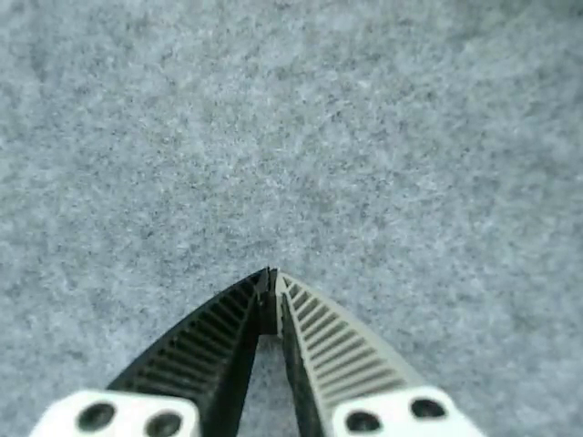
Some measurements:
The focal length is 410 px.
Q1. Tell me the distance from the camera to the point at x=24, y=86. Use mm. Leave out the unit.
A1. 130

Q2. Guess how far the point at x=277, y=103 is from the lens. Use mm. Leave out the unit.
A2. 116

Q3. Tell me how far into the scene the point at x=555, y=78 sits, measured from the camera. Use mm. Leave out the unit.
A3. 103

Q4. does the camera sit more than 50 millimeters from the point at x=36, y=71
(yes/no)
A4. Yes

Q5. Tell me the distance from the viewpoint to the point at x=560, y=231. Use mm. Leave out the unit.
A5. 106

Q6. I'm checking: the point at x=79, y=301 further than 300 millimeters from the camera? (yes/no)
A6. No

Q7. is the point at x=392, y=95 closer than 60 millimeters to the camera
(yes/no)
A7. No

